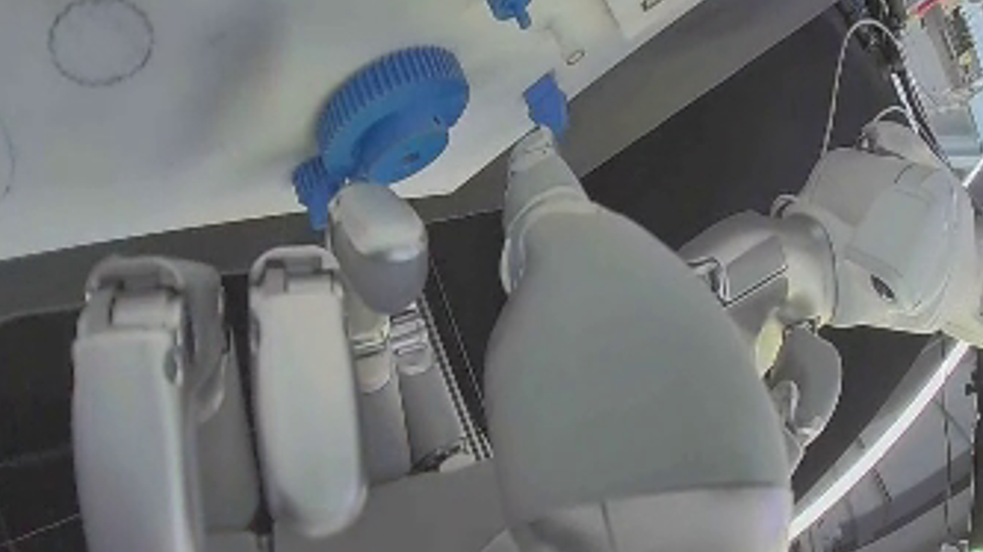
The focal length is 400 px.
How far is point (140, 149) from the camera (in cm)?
9.5
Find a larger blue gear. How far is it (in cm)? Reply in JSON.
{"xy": [397, 113], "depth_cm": 13.9}
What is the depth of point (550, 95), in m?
0.211
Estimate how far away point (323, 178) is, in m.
0.159
